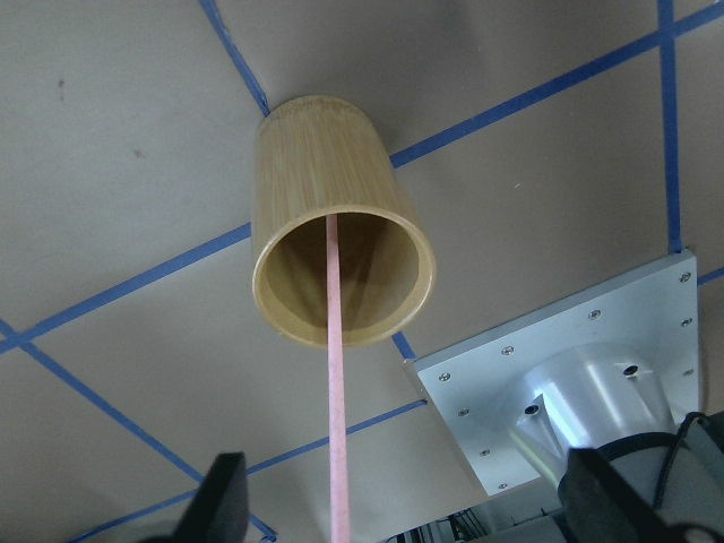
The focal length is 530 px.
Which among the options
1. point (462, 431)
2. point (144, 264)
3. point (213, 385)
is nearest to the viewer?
point (144, 264)

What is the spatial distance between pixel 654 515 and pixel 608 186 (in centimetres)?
31.5

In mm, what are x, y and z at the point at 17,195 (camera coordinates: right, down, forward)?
(-208, -46, 314)

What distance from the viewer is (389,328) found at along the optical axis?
25.5cm

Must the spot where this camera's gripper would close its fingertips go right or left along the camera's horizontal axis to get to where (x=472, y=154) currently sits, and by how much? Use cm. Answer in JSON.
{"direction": "right", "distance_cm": 6.0}

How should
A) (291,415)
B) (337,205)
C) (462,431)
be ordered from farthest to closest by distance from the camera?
1. (462,431)
2. (291,415)
3. (337,205)

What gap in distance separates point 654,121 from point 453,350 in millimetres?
232

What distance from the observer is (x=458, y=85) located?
0.318m

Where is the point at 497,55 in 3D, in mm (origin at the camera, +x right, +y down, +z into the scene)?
(78, -127, 310)

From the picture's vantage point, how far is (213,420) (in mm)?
468

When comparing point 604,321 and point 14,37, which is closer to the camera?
point 14,37

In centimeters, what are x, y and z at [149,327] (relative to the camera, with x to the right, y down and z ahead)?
(-16.0, 4.2, 39.2)

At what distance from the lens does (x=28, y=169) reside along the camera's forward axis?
30.5cm

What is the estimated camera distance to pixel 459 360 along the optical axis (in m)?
0.457

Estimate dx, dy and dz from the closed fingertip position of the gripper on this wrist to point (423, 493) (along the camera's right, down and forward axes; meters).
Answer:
(0.057, 0.199, 0.448)

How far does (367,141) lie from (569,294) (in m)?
0.259

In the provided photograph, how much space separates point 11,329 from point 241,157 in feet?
0.699

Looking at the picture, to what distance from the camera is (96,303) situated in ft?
1.217

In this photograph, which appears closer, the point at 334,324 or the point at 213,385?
the point at 334,324

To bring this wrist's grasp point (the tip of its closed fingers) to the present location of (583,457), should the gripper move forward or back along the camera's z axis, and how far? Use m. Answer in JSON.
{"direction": "back", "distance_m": 0.024}

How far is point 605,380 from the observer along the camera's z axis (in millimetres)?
445

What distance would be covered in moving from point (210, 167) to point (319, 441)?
0.302 meters

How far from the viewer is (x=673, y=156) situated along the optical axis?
375 millimetres

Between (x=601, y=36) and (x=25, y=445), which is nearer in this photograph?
(x=601, y=36)

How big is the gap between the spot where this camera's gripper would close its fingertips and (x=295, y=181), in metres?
0.127

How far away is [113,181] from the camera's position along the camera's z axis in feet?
1.044

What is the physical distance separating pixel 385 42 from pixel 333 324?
6.41 inches
